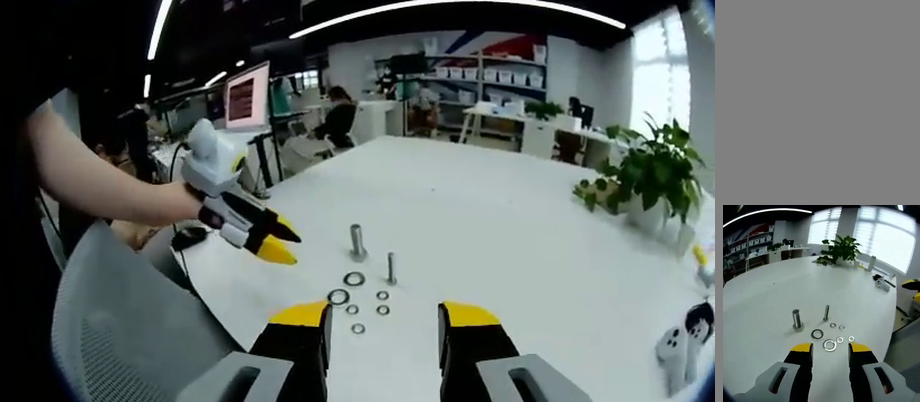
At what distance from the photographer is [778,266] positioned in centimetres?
70.8

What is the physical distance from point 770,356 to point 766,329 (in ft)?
0.29

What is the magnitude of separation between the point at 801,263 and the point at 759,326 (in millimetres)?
723

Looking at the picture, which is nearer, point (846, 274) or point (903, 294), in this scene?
point (846, 274)

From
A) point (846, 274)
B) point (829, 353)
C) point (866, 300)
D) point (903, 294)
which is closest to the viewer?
point (829, 353)

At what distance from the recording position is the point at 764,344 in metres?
0.18

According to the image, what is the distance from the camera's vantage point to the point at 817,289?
0.42m

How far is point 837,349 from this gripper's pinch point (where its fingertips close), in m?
0.11

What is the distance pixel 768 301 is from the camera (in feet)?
1.04

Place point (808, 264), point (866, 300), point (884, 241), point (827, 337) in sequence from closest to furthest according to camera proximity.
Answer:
point (827, 337), point (866, 300), point (808, 264), point (884, 241)

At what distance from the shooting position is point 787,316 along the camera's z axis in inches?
10.71

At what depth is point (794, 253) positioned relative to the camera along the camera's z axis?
3.26m

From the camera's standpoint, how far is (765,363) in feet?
0.47

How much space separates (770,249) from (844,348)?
11.885 ft

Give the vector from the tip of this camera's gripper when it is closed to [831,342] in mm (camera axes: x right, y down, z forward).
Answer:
(15, 52, 92)

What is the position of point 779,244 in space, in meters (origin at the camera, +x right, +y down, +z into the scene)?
(-1.572, -2.141, 2.348)

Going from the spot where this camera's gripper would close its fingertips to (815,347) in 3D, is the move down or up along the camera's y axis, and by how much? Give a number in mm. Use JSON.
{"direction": "down", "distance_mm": 59}

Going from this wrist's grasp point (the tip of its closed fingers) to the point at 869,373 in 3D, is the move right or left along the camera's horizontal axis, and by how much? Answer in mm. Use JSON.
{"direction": "right", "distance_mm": 25}

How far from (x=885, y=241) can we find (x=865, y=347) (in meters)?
2.54

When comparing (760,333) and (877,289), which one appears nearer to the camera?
(760,333)

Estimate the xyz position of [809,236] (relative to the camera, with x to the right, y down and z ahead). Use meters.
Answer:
(-0.652, -3.233, 3.256)

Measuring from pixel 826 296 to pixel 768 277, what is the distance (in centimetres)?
44.3

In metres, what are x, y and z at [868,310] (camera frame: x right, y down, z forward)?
(0.202, 0.030, 0.332)

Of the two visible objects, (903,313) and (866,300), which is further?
(903,313)

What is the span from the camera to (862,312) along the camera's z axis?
31.9cm

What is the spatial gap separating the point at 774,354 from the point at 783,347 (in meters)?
0.03

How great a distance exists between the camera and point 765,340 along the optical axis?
0.630 feet
